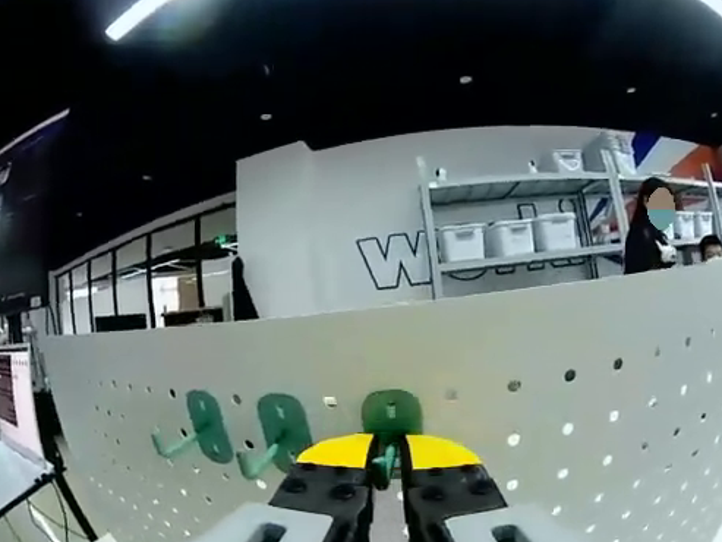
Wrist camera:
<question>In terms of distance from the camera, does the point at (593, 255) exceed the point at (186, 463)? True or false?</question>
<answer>true</answer>
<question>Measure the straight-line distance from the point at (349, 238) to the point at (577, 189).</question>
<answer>7 ft</answer>
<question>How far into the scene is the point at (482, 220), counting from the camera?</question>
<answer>8 ft</answer>
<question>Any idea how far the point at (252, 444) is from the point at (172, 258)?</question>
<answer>14 ft</answer>
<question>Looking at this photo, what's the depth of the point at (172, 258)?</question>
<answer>12 ft</answer>
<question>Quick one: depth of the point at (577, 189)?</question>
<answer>7 ft</answer>
